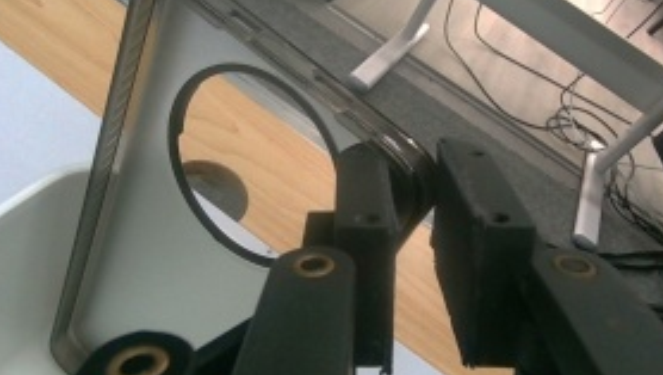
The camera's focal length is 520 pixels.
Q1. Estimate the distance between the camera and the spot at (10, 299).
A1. 0.17 meters

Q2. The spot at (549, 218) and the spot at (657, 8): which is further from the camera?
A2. The spot at (657, 8)

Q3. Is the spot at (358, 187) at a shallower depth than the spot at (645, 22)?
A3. Yes

